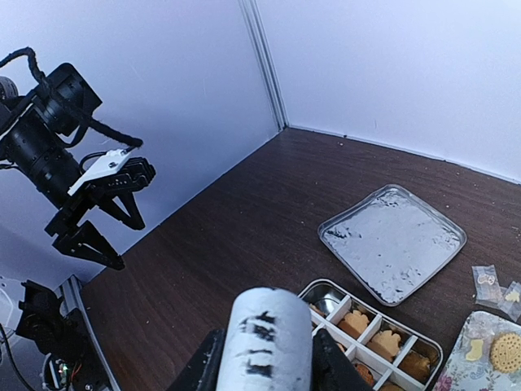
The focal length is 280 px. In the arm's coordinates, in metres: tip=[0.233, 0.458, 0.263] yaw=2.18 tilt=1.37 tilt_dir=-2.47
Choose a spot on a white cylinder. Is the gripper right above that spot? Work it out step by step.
White cylinder: pixel (266, 354)
Where the gripper would land: (268, 341)
Error right in the image ≈ 0.008 m
Error up in the image ≈ -0.018 m
Image right, in the arm's axes = (cos(yaw), sin(yaw)) = (cos(2.18), sin(2.18)) = (-0.572, 0.820)
Image up, in the arm's axes = (-sin(yaw), cos(yaw)) = (-0.820, -0.572)
Move = error right · image right + error up · image up = 0.008 · (-0.572, 0.820) + (-0.018) · (-0.820, -0.572) = (0.010, 0.017) m
Target = tip + move = (0.233, 0.458) + (0.010, 0.017) = (0.243, 0.475) m
Distance to move = √(0.010² + 0.017²) = 0.01972 m
Lined up (within 0.02 m)? 0.01972 < 0.02, so yes
